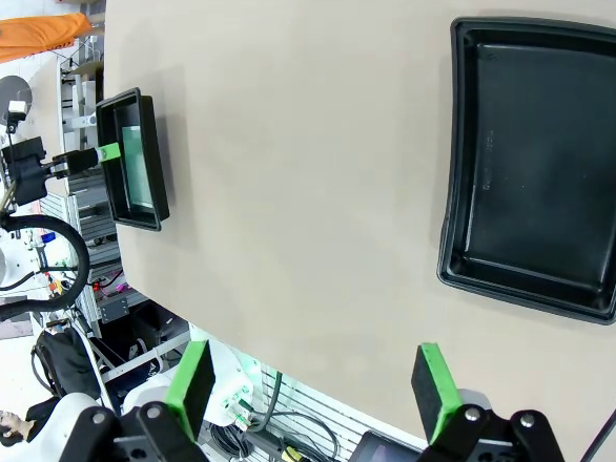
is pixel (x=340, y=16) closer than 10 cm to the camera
Nope.
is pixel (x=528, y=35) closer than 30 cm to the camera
Yep.
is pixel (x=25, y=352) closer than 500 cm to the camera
Yep.
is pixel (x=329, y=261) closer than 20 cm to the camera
Nope.
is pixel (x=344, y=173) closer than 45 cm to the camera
Yep.
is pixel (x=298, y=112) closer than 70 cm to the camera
Yep.
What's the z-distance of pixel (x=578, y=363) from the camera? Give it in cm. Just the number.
23.0
